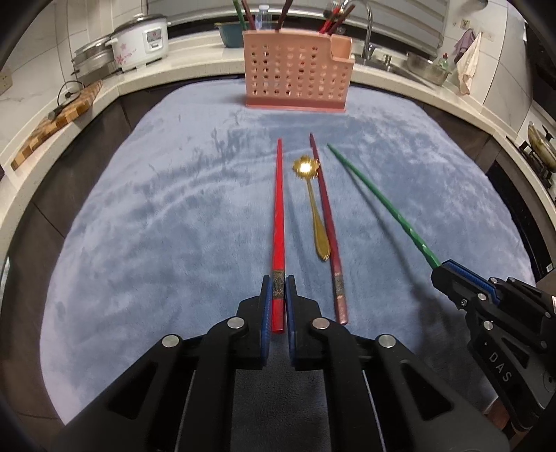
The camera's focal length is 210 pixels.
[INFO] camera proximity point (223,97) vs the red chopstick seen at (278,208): The red chopstick seen at (278,208).
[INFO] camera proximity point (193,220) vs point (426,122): Point (193,220).
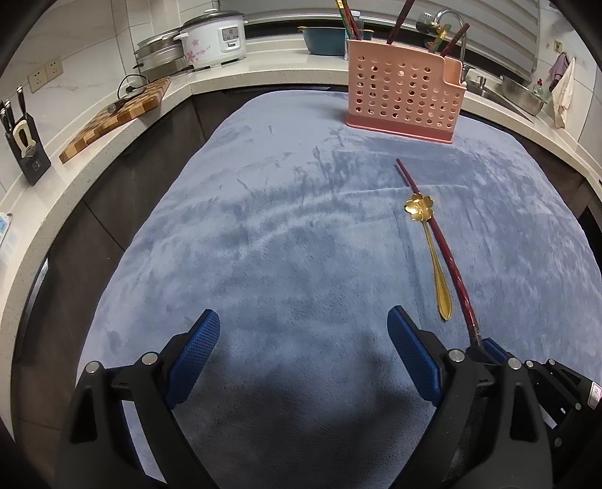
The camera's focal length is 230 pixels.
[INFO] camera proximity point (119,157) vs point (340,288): Point (340,288).
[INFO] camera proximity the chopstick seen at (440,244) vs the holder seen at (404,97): The chopstick.
